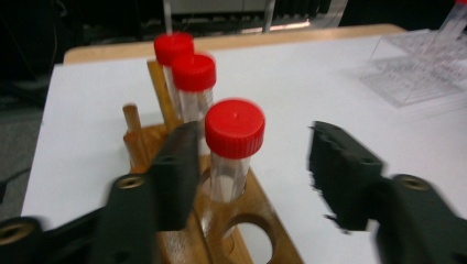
- width of the red cap at pixel (234, 122): 0.7 inches.
